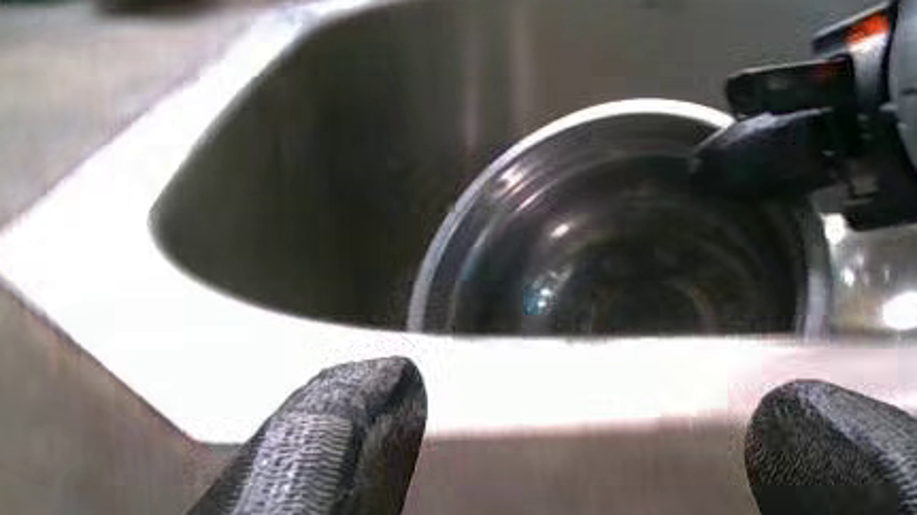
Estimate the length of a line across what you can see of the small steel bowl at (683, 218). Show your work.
Real size ≈ 12.3 cm
Edge pixels: (447, 218), (818, 218)
Size in pixels = 818 - 447 = 371 px
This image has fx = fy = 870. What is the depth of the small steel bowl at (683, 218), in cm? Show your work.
Distance from the camera = focal length · real size / size in pixels = 870 · 12.3 / 371 = 28.8 cm
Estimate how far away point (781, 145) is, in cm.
24.9
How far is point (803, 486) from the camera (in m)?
0.094
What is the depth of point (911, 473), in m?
0.074
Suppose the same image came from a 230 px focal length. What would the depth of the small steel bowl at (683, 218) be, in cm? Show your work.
Distance from the camera = focal length · real size / size in pixels = 230 · 12.3 / 371 = 7.6 cm
